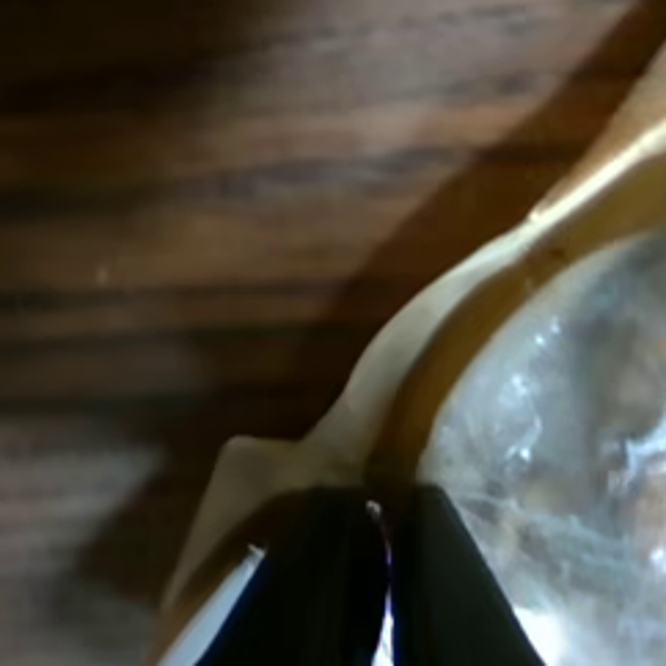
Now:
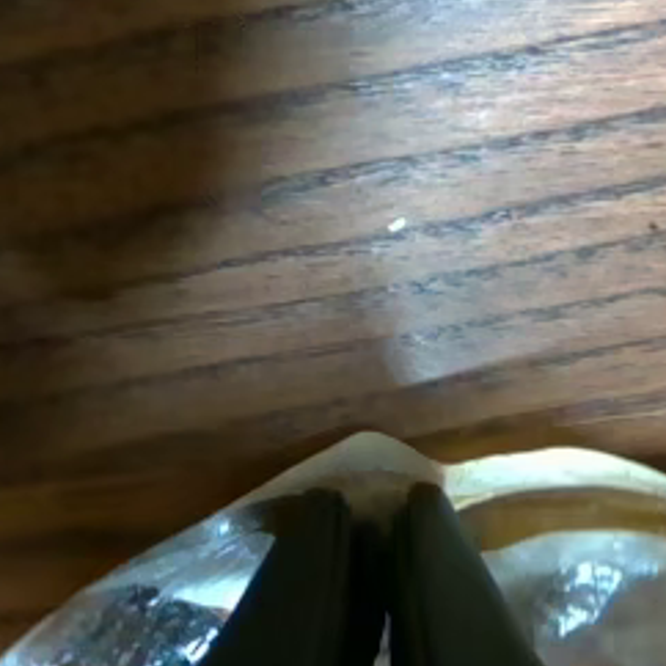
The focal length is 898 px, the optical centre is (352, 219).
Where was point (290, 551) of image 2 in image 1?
on the gripper
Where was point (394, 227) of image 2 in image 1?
out of view
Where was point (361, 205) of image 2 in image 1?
out of view
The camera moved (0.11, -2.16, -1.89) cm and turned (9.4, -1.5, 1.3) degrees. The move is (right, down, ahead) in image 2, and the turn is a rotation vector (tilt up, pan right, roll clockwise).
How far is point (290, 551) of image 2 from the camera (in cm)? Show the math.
In image 1: it moves with the camera, so can't triangulate
Depth: about 7.6 cm
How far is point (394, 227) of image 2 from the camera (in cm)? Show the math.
In image 1: out of view, so can't triangulate
Depth: about 8.6 cm
